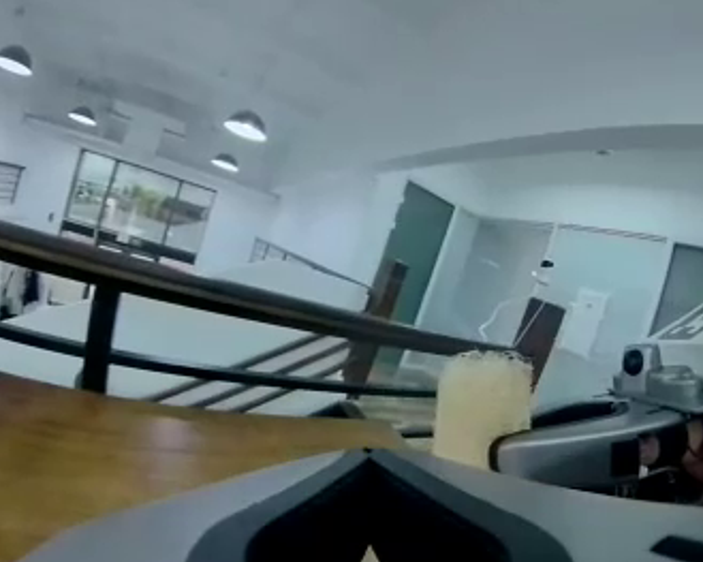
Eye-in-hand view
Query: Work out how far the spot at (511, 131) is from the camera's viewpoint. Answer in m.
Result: 1.74 meters
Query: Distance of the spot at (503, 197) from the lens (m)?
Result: 3.99 meters
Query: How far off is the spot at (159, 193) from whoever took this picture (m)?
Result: 6.07 meters
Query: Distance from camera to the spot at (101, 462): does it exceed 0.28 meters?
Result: Yes
